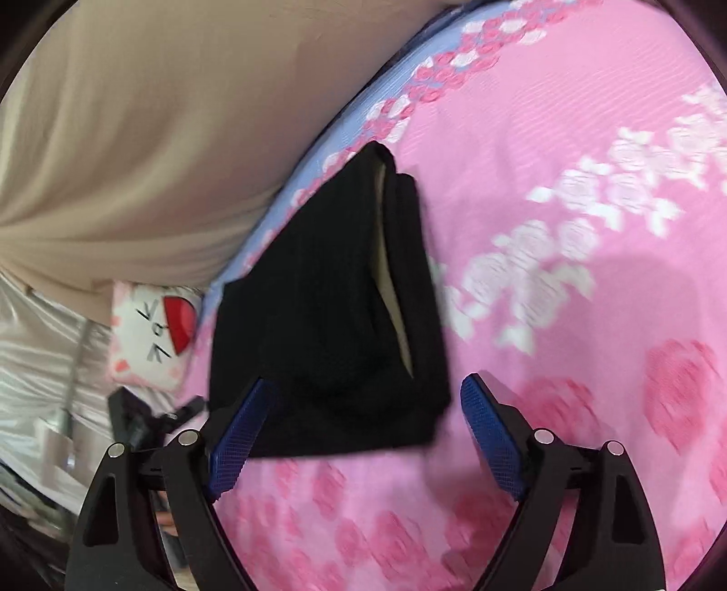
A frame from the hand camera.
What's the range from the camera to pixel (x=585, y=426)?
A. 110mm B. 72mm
B

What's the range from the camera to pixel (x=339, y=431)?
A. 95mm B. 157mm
B

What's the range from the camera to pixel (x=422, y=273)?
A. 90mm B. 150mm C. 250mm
B

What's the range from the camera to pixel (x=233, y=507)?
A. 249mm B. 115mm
A

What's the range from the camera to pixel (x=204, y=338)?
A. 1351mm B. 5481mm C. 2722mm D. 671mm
D

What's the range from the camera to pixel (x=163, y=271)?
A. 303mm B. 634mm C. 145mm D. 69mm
B

